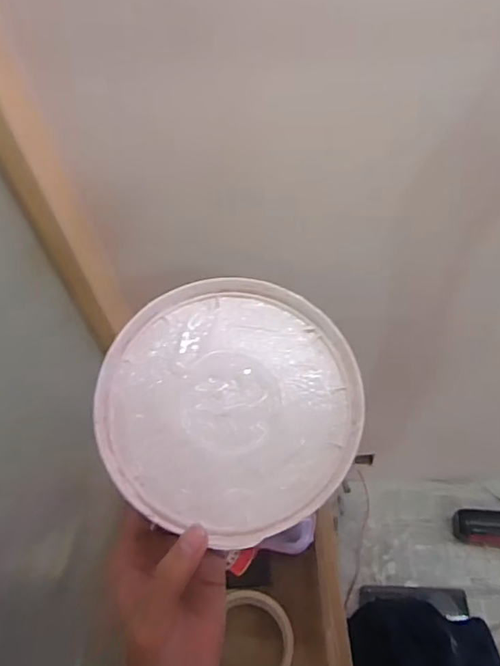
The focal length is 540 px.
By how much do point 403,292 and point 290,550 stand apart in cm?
29.4

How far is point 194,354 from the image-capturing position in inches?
14.82

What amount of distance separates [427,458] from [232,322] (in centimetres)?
58.5

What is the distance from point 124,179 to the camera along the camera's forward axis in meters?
0.448

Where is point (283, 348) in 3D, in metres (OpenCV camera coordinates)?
(0.024, 0.011, 0.382)

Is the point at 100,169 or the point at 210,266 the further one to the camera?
the point at 210,266

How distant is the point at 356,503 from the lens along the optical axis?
2.969 ft

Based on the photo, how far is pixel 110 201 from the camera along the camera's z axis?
1.496 ft

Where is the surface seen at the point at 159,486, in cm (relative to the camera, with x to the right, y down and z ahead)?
(-5.6, 9.6, 34.4)

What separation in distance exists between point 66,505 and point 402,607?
507mm

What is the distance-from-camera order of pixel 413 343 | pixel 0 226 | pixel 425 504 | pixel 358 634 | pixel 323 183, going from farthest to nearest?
pixel 425 504 → pixel 358 634 → pixel 413 343 → pixel 0 226 → pixel 323 183

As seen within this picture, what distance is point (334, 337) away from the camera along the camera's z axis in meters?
0.380

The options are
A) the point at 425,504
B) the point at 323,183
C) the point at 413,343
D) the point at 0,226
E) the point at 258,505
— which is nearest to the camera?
the point at 258,505

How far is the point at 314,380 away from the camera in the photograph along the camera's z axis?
374 millimetres

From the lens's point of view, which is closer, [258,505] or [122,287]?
[258,505]

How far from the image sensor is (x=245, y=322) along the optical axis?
387 millimetres

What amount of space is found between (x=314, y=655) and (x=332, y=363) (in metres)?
0.350

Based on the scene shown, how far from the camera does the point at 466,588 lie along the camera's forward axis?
889 millimetres

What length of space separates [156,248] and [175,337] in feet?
0.486

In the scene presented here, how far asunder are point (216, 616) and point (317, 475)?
0.115 metres

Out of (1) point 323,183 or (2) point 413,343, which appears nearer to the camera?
(1) point 323,183

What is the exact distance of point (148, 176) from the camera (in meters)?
0.456

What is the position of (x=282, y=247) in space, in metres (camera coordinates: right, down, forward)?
(0.031, -0.084, 0.524)
